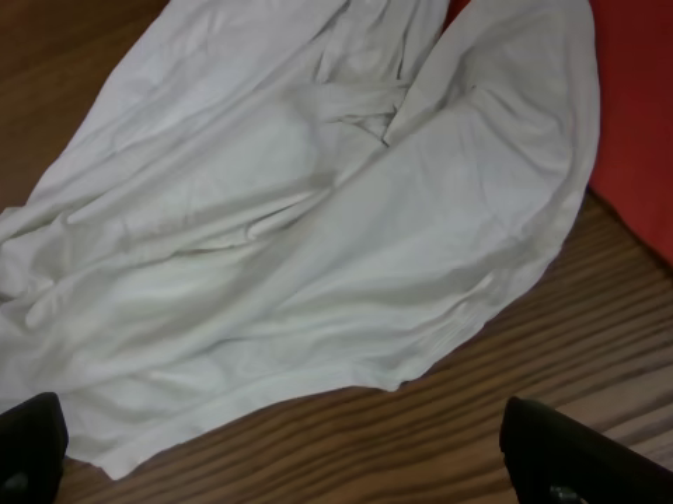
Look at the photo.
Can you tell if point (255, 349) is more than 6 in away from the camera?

yes

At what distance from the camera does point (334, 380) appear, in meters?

Maybe 0.302 m.

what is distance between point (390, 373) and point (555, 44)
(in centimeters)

About 23.7 cm apart.

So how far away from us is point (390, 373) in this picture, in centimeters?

Around 30.3 cm.

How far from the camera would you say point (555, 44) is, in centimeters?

Roughly 30.2 cm.

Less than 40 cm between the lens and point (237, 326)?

yes

